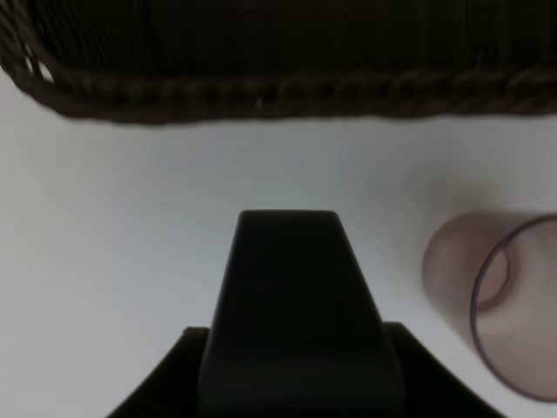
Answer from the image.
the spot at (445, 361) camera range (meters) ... 0.280
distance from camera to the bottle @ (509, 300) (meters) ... 0.247
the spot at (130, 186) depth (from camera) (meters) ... 0.271
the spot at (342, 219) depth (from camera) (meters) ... 0.271
